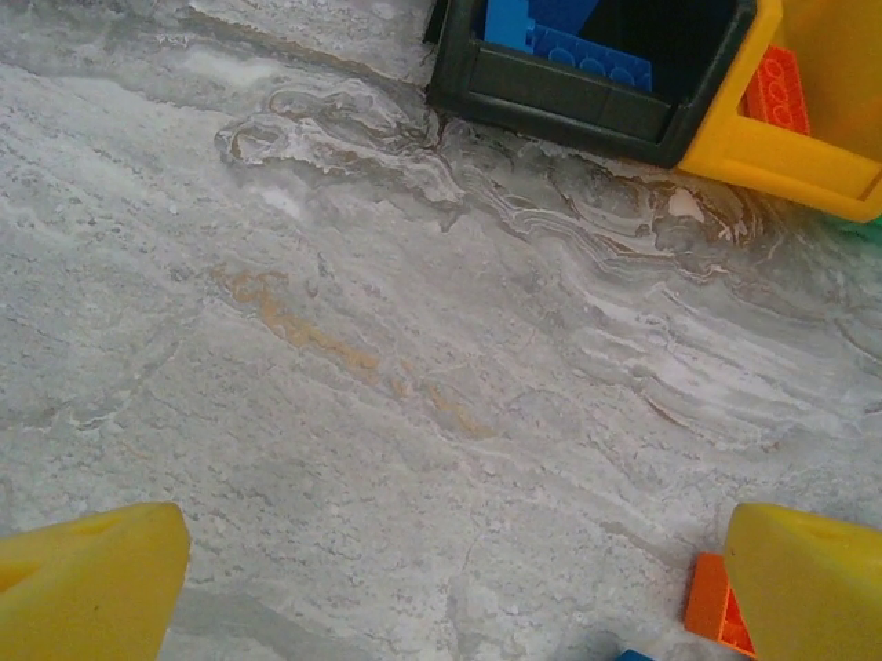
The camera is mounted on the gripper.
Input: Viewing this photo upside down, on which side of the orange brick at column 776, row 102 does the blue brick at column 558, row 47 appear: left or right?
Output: Right.
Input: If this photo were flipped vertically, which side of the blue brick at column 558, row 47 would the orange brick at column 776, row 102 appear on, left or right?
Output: Right.
